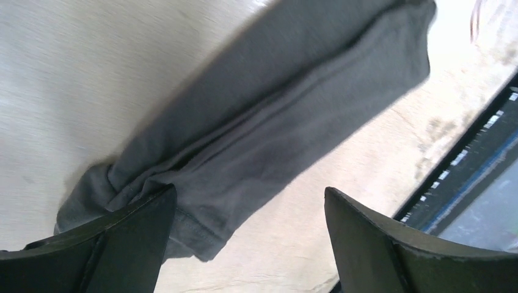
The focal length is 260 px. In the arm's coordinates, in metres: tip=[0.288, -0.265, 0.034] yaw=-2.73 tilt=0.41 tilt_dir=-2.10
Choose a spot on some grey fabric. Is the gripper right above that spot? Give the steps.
Grey fabric: pixel (328, 58)
Going straight down, the gripper lands at: (241, 172)
Offset right in the image: about 0.052 m
Offset up in the image: about 0.064 m
Image right, in the arm's axes = (cos(yaw), sin(yaw)) = (cos(-2.73), sin(-2.73)) = (-0.916, -0.400)
Image up, in the arm's axes = (-sin(yaw), cos(yaw)) = (0.400, -0.916)
Move = offset right * image right + offset up * image up = 0.052 * (-0.916, -0.400) + 0.064 * (0.400, -0.916) = (-0.022, -0.079) m
Target = tip + move = (0.288, -0.265) + (-0.022, -0.079) = (0.266, -0.344) m
Length of the move = sqrt((-0.022)^2 + (-0.079)^2) = 0.082 m
Lined up (within 0.02 m)? 0.082 >= 0.02, so no
